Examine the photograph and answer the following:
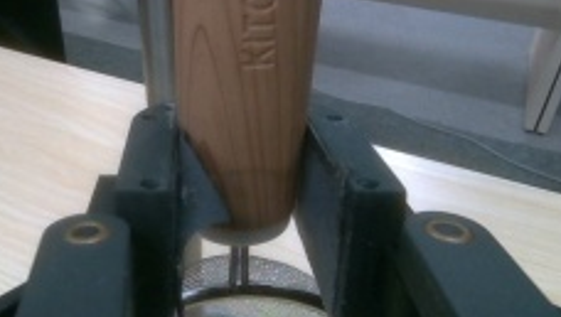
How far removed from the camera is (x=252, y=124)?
89mm

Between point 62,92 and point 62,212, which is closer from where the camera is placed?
point 62,212

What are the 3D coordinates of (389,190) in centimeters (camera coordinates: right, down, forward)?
(1.5, 0.4, 7.8)

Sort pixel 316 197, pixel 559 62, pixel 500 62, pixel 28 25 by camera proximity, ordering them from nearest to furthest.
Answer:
pixel 316 197 < pixel 28 25 < pixel 559 62 < pixel 500 62

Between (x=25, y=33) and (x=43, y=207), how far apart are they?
1231mm

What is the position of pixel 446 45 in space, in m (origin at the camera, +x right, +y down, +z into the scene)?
(0.731, -0.513, 2.516)

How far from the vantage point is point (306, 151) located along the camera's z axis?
96 millimetres

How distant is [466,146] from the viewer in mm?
1974

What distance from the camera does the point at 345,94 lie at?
2180mm

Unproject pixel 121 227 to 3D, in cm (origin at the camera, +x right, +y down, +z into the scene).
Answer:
(-2.1, 0.9, 6.9)

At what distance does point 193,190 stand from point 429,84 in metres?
2.271

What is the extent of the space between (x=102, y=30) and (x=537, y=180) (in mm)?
1799

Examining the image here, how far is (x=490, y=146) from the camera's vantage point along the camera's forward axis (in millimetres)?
1983

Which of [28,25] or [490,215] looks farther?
[28,25]

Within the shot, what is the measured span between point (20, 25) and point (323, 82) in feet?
4.009

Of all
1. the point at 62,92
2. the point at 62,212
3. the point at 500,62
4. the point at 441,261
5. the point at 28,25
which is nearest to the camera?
the point at 441,261

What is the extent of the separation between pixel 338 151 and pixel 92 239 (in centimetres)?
4.0

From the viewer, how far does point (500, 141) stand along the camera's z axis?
2010 mm

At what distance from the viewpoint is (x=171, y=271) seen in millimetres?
77

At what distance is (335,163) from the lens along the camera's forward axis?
8.3 centimetres

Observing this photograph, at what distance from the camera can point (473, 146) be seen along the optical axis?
1.977 m

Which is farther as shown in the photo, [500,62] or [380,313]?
[500,62]

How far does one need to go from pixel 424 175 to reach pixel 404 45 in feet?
6.838
